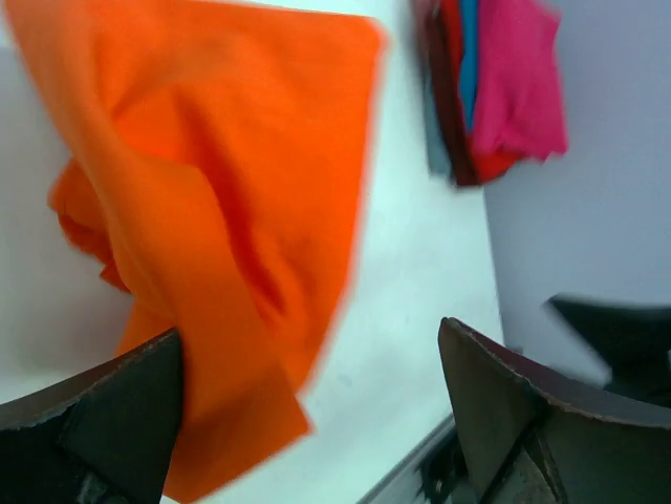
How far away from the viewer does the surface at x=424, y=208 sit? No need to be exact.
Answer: 590mm
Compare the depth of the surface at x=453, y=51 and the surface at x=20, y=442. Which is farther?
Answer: the surface at x=453, y=51
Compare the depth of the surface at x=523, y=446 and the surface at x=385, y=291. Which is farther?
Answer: the surface at x=385, y=291
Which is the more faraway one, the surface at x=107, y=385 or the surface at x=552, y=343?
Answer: the surface at x=552, y=343
